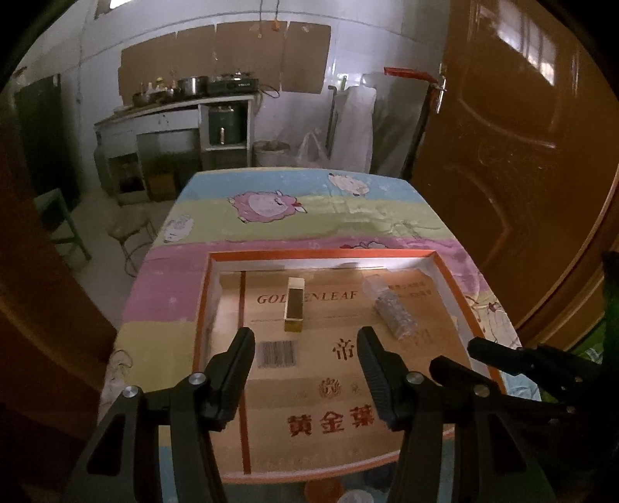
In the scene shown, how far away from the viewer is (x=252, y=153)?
1513 millimetres

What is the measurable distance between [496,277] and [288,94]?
6.064ft

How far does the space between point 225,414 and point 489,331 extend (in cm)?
34.1

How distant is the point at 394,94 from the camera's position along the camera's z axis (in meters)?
1.14

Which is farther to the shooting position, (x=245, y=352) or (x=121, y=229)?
(x=121, y=229)

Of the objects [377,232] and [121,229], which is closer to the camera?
[377,232]

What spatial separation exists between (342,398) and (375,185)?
1.507 ft

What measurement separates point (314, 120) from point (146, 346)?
6.541 ft

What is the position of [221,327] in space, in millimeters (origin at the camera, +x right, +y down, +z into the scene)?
(-86, 57, 225)

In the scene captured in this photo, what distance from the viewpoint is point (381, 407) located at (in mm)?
74

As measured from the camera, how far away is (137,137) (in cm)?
113.6

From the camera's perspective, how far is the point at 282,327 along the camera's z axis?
23.2cm

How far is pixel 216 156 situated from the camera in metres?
1.44

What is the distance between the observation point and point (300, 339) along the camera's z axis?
225mm

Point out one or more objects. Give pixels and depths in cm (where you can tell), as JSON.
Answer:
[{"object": "shallow orange-rimmed tray", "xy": [320, 255], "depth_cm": 28.1}, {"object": "stool", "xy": [129, 228], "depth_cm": 90.4}, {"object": "green chair", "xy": [69, 221]}, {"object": "brown door", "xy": [514, 154]}, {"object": "small gold box", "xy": [294, 304], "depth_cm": 23.2}]

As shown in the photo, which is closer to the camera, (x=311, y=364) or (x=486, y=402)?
(x=486, y=402)

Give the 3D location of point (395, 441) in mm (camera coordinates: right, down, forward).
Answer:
(80, 153, 162)

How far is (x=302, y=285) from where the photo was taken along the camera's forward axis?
25.2cm
